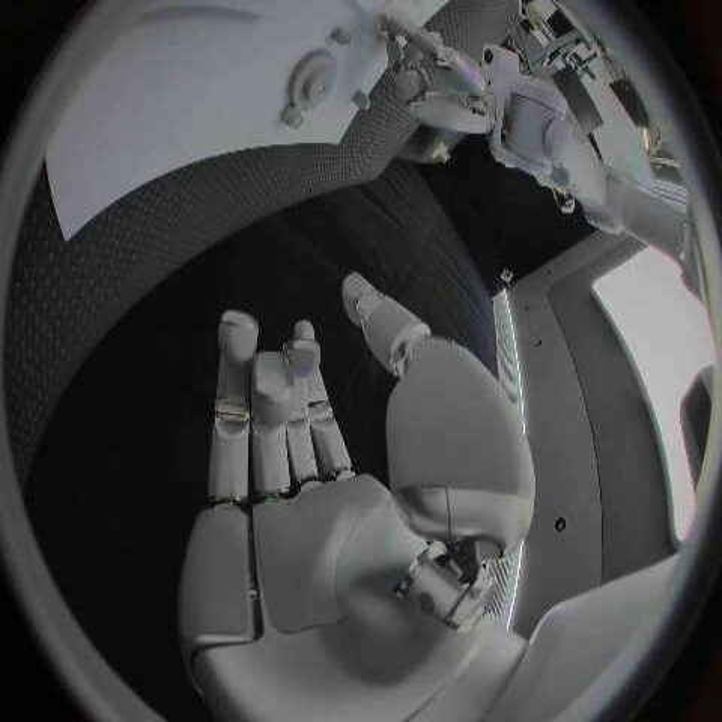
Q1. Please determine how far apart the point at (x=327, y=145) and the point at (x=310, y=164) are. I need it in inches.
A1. approx. 1.6 in

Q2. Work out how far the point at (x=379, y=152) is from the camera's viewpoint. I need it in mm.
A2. approx. 466 mm

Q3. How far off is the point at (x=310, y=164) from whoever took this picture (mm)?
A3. approx. 289 mm

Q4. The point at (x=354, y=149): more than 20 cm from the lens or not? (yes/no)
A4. yes

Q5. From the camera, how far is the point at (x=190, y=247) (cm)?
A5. approx. 19.2 cm

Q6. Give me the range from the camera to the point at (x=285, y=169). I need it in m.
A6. approx. 0.245 m

